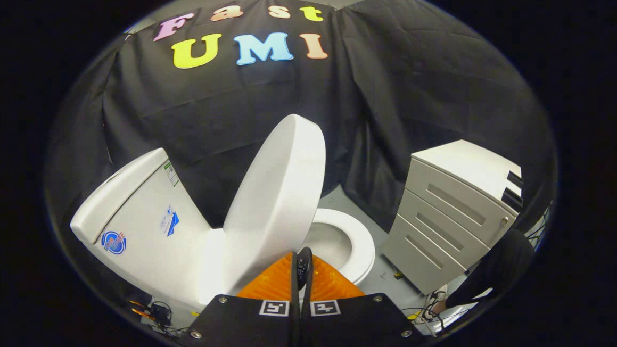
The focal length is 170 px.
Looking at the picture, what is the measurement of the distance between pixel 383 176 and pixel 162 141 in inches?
53.12

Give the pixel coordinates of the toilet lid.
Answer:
(277, 197)

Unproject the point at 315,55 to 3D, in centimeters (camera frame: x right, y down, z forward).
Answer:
(5.9, -93.8, 93.8)

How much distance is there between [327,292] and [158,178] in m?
0.381

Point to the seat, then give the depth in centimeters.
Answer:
[360, 245], 38.9 centimeters

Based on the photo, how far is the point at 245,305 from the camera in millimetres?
58

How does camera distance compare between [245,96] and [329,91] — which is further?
[329,91]

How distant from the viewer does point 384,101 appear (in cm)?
90.0

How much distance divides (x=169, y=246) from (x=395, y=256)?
0.784 metres

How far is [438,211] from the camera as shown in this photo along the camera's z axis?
0.380 m

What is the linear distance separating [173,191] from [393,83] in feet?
3.802

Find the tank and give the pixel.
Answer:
(139, 217)

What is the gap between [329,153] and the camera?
120.9cm

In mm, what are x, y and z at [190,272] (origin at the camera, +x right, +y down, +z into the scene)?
(-239, 227, 237)

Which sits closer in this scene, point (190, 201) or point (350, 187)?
point (190, 201)

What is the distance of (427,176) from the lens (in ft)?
1.336

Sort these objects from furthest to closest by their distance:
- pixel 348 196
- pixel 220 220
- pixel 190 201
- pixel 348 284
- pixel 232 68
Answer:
pixel 348 196 → pixel 220 220 → pixel 232 68 → pixel 190 201 → pixel 348 284

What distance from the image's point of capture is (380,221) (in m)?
0.912

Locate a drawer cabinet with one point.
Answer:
(453, 213)

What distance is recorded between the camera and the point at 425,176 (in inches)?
16.33

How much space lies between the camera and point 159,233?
20.5 cm
